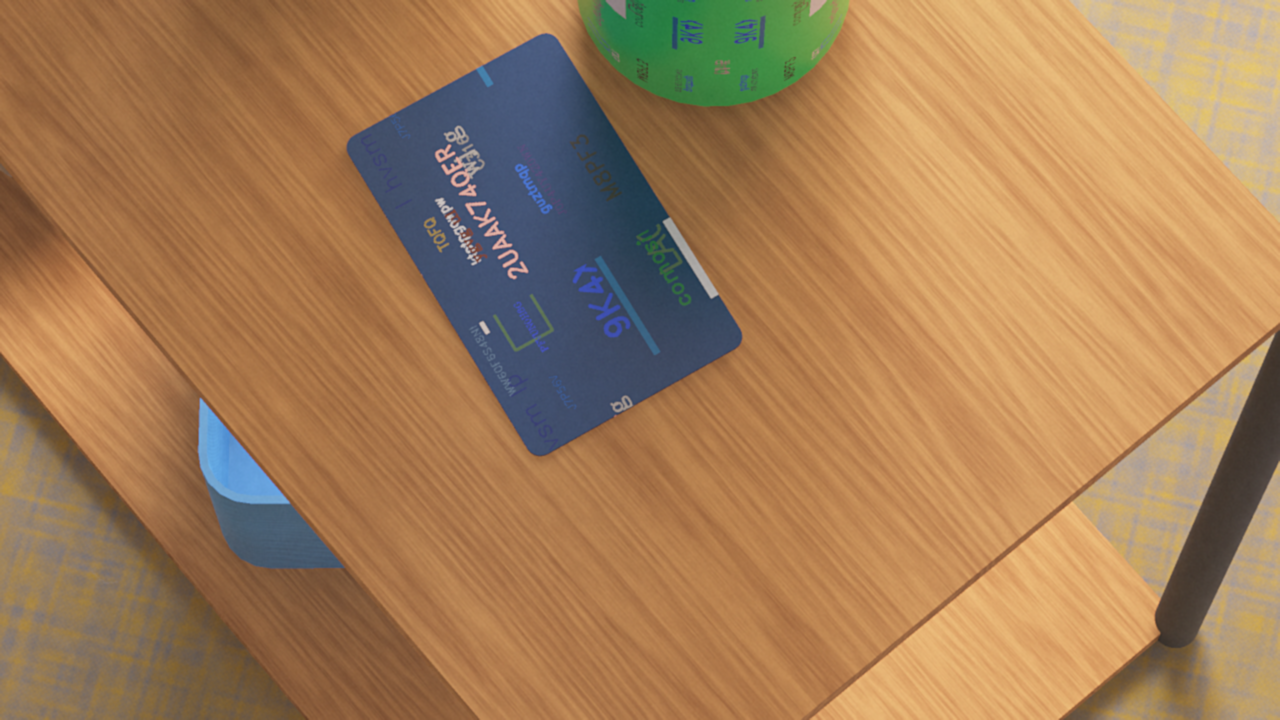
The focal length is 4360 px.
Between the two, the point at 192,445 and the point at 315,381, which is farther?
the point at 192,445

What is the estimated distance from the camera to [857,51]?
0.978 metres

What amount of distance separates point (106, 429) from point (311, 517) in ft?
1.055

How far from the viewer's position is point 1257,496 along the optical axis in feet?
3.610

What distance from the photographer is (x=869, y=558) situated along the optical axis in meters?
0.941

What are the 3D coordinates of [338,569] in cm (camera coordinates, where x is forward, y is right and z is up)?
(124.1, -8.6, -6.0)

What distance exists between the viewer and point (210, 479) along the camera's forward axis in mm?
1181

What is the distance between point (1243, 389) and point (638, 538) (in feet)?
1.212

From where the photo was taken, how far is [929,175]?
96.9cm

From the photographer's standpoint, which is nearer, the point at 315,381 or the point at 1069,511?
the point at 315,381

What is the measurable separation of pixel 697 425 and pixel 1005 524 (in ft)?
0.230

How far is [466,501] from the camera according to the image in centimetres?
94.5

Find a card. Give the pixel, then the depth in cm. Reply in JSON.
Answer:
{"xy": [543, 244], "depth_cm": 96.3}

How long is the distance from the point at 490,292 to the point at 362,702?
0.969ft

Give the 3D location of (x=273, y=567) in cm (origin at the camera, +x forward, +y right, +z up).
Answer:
(124.0, -10.4, -5.9)

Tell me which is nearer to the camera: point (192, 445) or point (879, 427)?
point (879, 427)

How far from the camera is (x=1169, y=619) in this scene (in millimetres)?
1219

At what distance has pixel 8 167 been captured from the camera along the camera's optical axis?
97.1 centimetres
